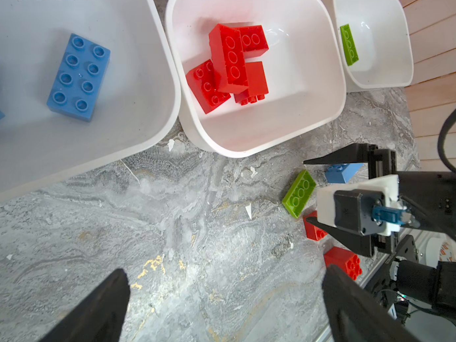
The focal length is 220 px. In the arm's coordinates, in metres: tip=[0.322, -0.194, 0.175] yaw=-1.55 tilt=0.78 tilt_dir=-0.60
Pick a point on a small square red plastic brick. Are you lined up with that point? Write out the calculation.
Small square red plastic brick: at (199, 77)
Going straight down, the gripper lands at: (150, 222)
Offset right in the picture ~ 0.040 m
Offset up in the picture ~ 0.144 m
Picture right, in the arm's axes = (cos(yaw), sin(yaw)) = (cos(-1.55), sin(-1.55)) = (0.021, -1.000)
Picture up, in the arm's axes = (-sin(yaw), cos(yaw)) = (1.000, 0.021)
Move = offset right * picture right + offset up * picture up = 0.040 * (0.021, -1.000) + 0.144 * (1.000, 0.021) = (0.145, -0.037) m
New position = tip + move = (0.322, -0.194) + (0.145, -0.037) = (0.467, -0.231) m
Length of the move = sqrt(0.145**2 + (-0.037)**2) = 0.150 m
Lined up (within 0.02 m)? 0.150 >= 0.02, so no
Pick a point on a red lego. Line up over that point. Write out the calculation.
Red lego: at (226, 47)
Going straight down, the gripper lands at: (150, 222)
Offset right in the picture ~ 0.061 m
Offset up in the picture ~ 0.172 m
Picture right, in the arm's axes = (cos(yaw), sin(yaw)) = (cos(-1.55), sin(-1.55)) = (0.021, -1.000)
Picture up, in the arm's axes = (-sin(yaw), cos(yaw)) = (1.000, 0.021)
Move = offset right * picture right + offset up * picture up = 0.061 * (0.021, -1.000) + 0.172 * (1.000, 0.021) = (0.173, -0.057) m
New position = tip + move = (0.322, -0.194) + (0.173, -0.057) = (0.495, -0.251) m
Length of the move = sqrt(0.173**2 + (-0.057)**2) = 0.182 m
Lined up to begin with (within 0.02 m)? 0.182 >= 0.02, so no
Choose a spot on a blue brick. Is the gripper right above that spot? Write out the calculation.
Blue brick: at (74, 93)
Going straight down, the gripper lands at: (150, 222)
Offset right in the picture ~ -0.072 m
Offset up in the picture ~ 0.109 m
Picture right, in the arm's axes = (cos(yaw), sin(yaw)) = (cos(-1.55), sin(-1.55)) = (0.021, -1.000)
Picture up, in the arm's axes = (-sin(yaw), cos(yaw)) = (1.000, 0.021)
Move = offset right * picture right + offset up * picture up = -0.072 * (0.021, -1.000) + 0.109 * (1.000, 0.021) = (0.107, 0.074) m
New position = tip + move = (0.322, -0.194) + (0.107, 0.074) = (0.429, -0.120) m
Length of the move = sqrt(0.107**2 + 0.074**2) = 0.130 m
Lined up (within 0.02 m)? 0.130 >= 0.02, so no
